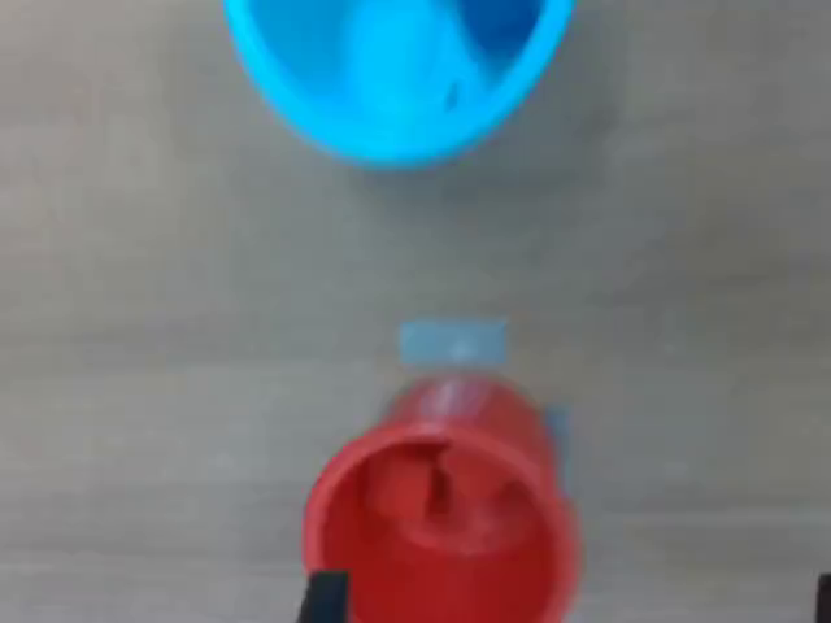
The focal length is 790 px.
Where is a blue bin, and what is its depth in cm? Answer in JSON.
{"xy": [390, 79], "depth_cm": 29.3}
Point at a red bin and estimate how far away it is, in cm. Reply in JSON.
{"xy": [440, 518], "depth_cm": 34.6}
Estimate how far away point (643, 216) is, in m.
0.30
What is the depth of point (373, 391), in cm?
34.2
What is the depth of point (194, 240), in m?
0.34
